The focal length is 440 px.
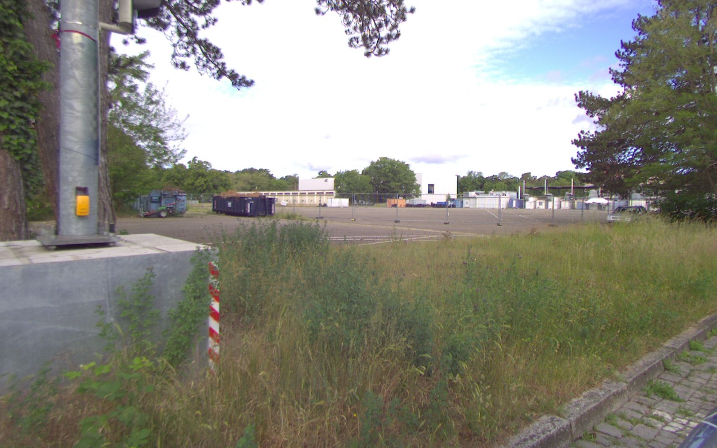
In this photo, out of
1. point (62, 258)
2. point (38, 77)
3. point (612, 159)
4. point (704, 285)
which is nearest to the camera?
point (62, 258)

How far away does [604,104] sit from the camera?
3493 cm

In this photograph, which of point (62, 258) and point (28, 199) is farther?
point (28, 199)

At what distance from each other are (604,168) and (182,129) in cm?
3376

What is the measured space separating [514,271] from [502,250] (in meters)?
2.05

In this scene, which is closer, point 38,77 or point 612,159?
point 38,77

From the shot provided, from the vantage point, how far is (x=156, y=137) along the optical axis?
25.4m

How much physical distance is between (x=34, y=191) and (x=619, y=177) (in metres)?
35.5

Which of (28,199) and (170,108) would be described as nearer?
(28,199)

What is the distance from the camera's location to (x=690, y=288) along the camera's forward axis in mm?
6794

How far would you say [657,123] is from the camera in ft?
85.3

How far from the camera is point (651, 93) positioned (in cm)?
2355

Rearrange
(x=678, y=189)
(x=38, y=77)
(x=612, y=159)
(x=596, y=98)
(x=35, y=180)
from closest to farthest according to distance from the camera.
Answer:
1. (x=35, y=180)
2. (x=38, y=77)
3. (x=678, y=189)
4. (x=612, y=159)
5. (x=596, y=98)

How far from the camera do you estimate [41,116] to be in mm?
5353

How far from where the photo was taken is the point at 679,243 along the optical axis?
9.10 metres

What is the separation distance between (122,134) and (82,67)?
2489cm

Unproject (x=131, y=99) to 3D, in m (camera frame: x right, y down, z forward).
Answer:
(-13.58, -7.17, 26.08)

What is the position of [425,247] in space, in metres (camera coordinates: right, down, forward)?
(1.46, 0.50, 9.52)

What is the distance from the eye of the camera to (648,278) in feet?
20.9

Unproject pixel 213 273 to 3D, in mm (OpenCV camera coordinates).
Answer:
(-1893, 625, 5761)

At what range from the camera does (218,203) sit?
37.8m

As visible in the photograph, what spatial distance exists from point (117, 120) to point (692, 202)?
1381 inches

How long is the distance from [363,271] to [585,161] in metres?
34.0
